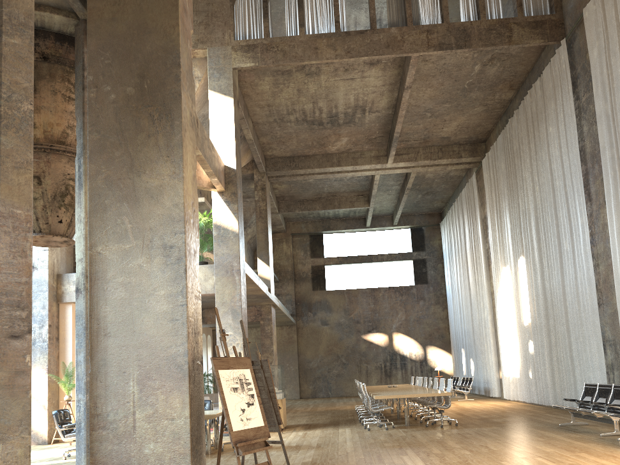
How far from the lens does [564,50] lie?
13630 millimetres

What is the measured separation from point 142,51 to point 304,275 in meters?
23.7

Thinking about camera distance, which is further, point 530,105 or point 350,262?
point 350,262

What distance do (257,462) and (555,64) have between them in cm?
1181

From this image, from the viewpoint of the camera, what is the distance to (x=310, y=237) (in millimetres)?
30451

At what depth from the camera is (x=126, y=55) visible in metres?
6.74

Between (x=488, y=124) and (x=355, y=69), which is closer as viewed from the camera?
(x=355, y=69)

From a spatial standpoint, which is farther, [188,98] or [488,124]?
[488,124]

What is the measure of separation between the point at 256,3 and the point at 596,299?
10.8 meters

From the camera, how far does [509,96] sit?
17.8 meters

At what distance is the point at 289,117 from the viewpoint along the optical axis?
18.3 metres

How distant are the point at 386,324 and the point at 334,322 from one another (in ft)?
9.02

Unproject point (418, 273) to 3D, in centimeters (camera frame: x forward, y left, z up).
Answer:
(2965, -574, -215)

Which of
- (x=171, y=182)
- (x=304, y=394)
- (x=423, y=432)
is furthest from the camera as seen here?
(x=304, y=394)

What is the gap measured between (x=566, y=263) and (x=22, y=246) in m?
12.2

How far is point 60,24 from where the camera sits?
8298 mm

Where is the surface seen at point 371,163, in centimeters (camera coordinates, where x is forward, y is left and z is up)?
(2123, -226, 250)

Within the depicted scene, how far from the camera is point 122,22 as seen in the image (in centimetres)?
684

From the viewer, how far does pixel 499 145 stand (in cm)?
1889

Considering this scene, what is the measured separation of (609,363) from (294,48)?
33.7 feet

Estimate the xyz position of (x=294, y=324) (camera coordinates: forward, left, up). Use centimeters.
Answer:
(2891, 80, -480)

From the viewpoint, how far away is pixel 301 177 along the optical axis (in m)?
22.2

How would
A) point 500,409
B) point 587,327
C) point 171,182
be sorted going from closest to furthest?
point 171,182 → point 587,327 → point 500,409
